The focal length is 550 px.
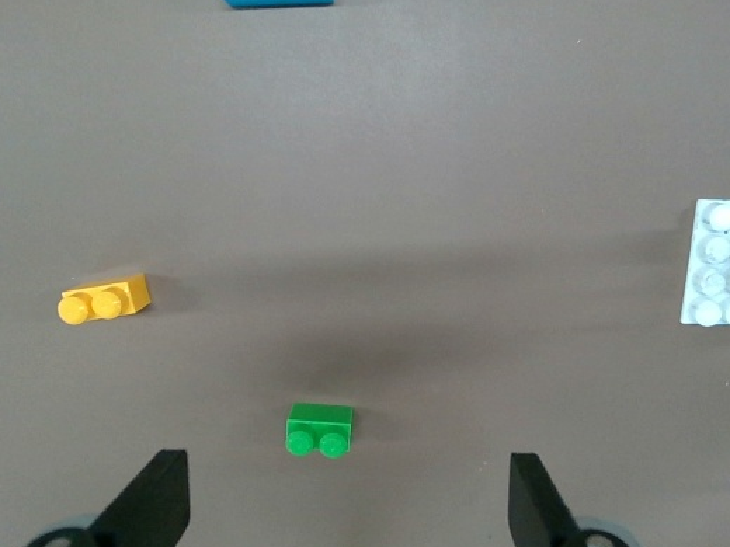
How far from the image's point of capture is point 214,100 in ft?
1.649

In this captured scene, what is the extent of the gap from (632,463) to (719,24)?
1.478 ft

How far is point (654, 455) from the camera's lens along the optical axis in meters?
0.580

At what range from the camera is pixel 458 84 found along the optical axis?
19.53 inches

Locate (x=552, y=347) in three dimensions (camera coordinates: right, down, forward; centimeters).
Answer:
(19.3, 7.5, 55.3)

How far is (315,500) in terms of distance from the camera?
59.8cm

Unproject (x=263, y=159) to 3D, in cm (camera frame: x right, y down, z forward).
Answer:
(-9.6, -10.8, 51.5)

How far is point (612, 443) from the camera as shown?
57.7cm

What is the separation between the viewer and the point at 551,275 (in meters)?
0.536

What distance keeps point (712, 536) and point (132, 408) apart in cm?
65.3

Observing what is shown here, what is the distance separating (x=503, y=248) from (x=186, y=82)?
0.338 m

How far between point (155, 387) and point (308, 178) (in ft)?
0.881

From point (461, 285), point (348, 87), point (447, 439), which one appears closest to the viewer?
point (348, 87)

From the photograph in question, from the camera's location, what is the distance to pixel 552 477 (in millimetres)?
587

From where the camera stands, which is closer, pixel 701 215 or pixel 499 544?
pixel 701 215

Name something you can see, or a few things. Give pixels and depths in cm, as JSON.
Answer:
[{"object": "yellow block", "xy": [104, 302], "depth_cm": 49.6}]

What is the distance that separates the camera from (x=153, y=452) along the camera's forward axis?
587 mm

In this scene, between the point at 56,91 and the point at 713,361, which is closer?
the point at 56,91
